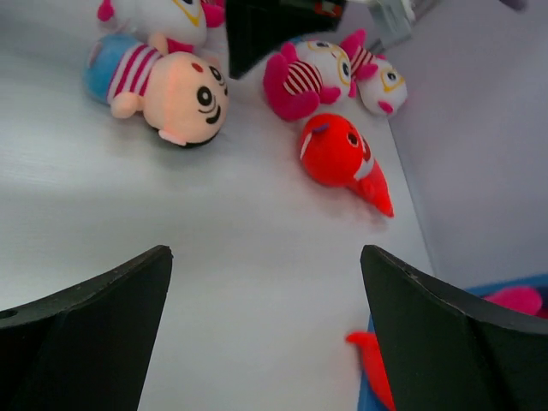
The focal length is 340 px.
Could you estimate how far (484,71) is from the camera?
0.62 metres

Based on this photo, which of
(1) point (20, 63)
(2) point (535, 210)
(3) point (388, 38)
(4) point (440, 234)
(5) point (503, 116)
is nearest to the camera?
(3) point (388, 38)

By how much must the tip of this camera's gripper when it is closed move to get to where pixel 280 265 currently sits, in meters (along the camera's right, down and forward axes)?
(0.012, 0.058, 0.308)

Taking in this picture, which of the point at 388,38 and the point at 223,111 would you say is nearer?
the point at 388,38

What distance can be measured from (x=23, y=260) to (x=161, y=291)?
24.9cm

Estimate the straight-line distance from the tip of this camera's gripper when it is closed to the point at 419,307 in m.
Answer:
0.07

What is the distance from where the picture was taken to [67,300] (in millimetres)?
86

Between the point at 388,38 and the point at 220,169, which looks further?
the point at 220,169

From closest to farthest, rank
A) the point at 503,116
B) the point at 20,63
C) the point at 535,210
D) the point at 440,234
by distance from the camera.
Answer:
the point at 20,63 < the point at 535,210 < the point at 503,116 < the point at 440,234

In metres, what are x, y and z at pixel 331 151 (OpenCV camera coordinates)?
(0.083, -0.081, 0.484)

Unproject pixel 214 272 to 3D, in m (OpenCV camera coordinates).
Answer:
(-0.071, 0.077, 0.401)

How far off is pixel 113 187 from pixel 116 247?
0.227ft

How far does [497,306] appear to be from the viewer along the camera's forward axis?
84 millimetres

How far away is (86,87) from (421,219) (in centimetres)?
62.8

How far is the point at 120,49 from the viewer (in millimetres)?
362

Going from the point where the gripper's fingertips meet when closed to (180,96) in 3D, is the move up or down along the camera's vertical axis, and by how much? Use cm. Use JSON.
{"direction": "up", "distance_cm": 14.2}

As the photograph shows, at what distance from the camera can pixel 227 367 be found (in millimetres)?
368

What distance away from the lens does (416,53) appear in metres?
0.75

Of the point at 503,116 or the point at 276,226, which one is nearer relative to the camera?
the point at 276,226

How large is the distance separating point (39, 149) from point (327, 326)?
407mm

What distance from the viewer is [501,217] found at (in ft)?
1.90

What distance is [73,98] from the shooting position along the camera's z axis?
385 mm

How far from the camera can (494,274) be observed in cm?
58.1

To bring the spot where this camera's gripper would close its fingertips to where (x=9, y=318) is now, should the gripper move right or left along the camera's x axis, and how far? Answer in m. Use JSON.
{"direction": "left", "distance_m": 0.055}

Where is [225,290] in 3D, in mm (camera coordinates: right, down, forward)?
(-58, 98, 400)

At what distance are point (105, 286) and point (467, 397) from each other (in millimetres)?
95

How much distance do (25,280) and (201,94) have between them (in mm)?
252
